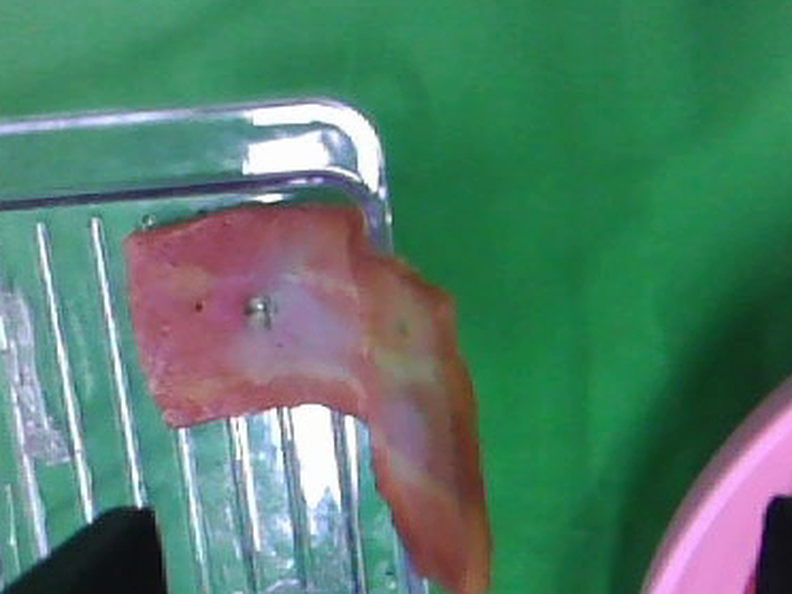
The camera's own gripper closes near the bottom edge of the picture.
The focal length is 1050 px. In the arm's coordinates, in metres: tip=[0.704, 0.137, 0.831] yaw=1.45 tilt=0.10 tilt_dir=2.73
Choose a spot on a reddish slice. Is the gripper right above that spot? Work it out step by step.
Reddish slice: pixel (265, 305)
Spot straight below the gripper: (452, 526)
Error right in the picture ≈ -0.035 m
Error up in the picture ≈ 0.005 m
Picture right, in the arm's axes = (cos(yaw), sin(yaw)) = (cos(1.45), sin(1.45)) = (0.121, 0.993)
Picture up, in the arm's axes = (-sin(yaw), cos(yaw)) = (-0.993, 0.121)
Move = error right · picture right + error up · picture up = -0.035 · (0.121, 0.993) + 0.005 · (-0.993, 0.121) = (-0.009, -0.034) m
New position = tip + move = (0.704, 0.137) + (-0.009, -0.034) = (0.695, 0.103) m
Distance to move = √((-0.009)² + (-0.034)²) = 0.035 m
Lined up (within 0.02 m)? 0.035 ≥ 0.02, so no
